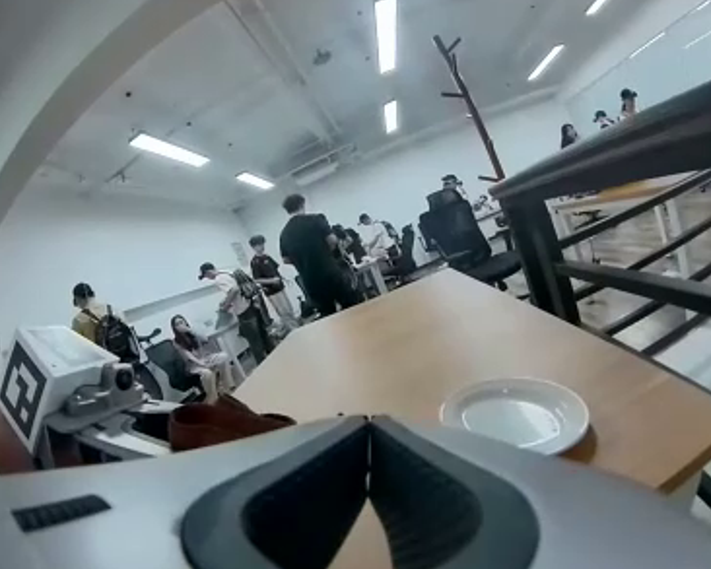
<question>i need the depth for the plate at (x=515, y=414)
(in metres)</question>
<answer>around 0.29 m</answer>
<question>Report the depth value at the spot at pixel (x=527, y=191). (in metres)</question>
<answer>around 0.56 m</answer>
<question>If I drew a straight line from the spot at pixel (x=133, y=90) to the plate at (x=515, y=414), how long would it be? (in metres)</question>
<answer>around 3.86 m</answer>
